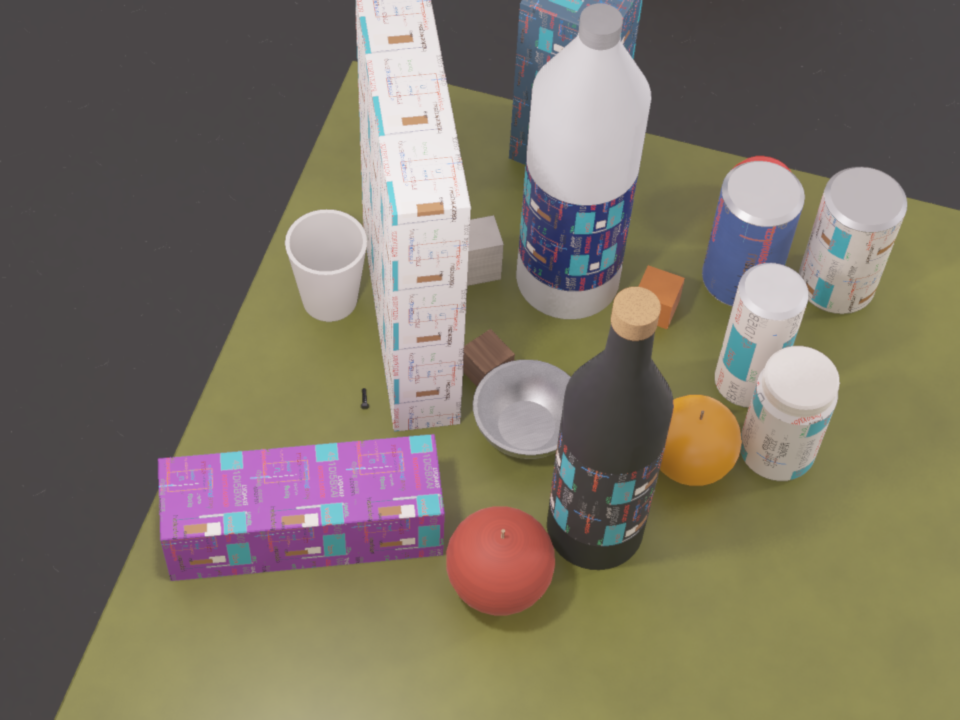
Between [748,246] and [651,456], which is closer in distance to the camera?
[651,456]

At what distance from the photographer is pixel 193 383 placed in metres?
2.469

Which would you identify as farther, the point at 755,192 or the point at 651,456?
the point at 755,192

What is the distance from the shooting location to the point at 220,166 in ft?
8.795

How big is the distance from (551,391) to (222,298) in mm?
1201

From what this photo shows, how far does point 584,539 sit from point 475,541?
0.087m

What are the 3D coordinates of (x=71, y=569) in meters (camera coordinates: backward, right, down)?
(-2.308, -0.532, 0.273)

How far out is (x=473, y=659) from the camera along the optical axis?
1.317 meters

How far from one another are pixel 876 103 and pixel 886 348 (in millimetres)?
1400

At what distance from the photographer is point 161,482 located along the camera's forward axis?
4.302ft

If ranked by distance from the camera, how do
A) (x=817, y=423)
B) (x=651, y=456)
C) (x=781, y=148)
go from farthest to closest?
(x=781, y=148), (x=817, y=423), (x=651, y=456)

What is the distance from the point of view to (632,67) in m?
1.289

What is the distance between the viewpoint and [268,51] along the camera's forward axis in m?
2.811

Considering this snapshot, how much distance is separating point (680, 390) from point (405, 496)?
0.271m

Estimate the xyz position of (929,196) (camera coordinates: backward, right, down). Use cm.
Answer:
(-269.6, 68.3, -24.9)

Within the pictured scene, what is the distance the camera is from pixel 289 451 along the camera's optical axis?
1329 millimetres

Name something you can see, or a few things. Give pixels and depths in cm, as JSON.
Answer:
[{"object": "box", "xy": [413, 210], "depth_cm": 118.6}, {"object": "jar", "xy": [789, 413], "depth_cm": 132.5}]

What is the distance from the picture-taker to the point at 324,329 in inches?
58.00
